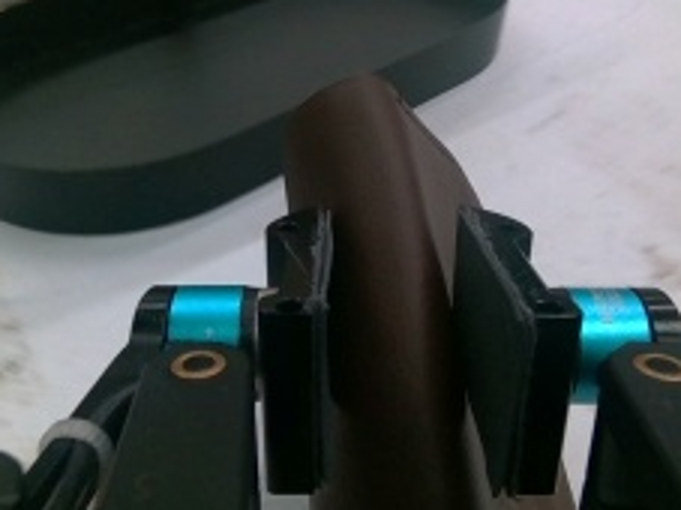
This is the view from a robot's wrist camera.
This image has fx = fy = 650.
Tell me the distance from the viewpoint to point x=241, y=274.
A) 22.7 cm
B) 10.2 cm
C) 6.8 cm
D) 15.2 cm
A
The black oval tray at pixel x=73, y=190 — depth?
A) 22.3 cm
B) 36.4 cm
A
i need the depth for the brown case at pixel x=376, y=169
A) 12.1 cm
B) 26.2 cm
A
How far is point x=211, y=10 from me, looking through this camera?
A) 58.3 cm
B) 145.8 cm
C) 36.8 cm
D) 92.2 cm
C
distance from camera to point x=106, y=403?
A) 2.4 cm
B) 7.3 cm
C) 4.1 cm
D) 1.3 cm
B
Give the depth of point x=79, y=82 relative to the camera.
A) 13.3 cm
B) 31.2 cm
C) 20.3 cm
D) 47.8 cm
B
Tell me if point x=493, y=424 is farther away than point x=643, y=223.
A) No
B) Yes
A
